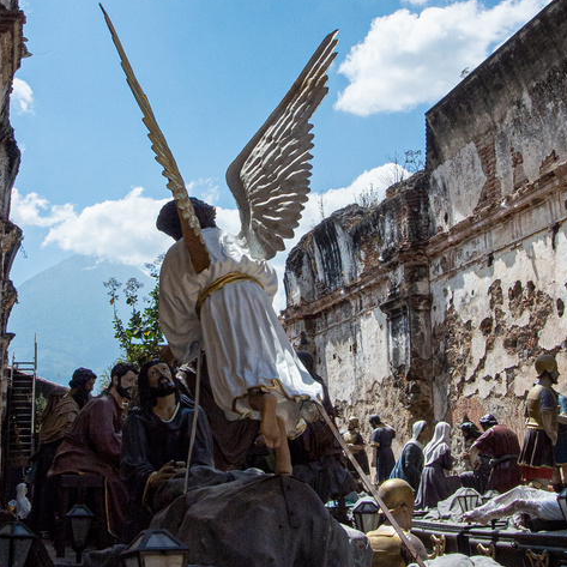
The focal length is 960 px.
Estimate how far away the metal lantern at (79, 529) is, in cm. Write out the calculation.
Opposite edges: (89, 508), (76, 561)
Physical size ~ 34.6 cm
Size in pixels = sqrt((89 - 76)**2 + (561 - 508)**2) = 55 px
Depth = focal length * physical size / size in pixels = 960 * 34.6 / 55 = 603.9 cm
